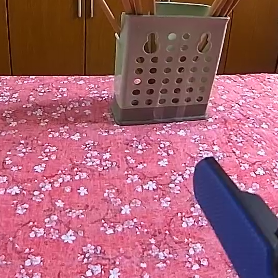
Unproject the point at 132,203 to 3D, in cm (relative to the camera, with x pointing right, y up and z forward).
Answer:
(-0.4, -5.8, 28.5)

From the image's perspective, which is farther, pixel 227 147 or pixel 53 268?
pixel 227 147

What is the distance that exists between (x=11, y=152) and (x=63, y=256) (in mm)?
142

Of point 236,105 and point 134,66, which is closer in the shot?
point 134,66

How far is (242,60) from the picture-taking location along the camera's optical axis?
170.1 cm

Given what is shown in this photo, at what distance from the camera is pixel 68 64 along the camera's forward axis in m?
1.490

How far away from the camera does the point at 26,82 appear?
1.490 ft

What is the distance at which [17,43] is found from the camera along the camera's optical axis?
1370 mm

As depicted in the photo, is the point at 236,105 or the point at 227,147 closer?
the point at 227,147

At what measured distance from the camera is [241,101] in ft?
1.565

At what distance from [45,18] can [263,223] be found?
4.745 ft

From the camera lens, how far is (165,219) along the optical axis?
27.3 centimetres

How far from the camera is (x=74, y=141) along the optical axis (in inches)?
13.84

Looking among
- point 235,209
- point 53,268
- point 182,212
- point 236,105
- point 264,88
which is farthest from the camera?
point 264,88

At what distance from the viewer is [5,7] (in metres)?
1.258

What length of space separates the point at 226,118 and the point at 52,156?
239 millimetres

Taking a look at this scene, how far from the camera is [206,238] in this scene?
0.259 meters

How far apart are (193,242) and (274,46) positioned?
1730 mm

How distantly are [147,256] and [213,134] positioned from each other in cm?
19.8

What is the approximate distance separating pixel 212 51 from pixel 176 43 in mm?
50

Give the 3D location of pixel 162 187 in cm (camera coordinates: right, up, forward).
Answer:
(2.3, -4.7, 30.6)

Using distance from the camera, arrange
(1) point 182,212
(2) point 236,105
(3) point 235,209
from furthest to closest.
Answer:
1. (2) point 236,105
2. (1) point 182,212
3. (3) point 235,209

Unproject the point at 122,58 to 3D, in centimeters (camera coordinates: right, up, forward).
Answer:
(-1.7, 8.9, 34.9)
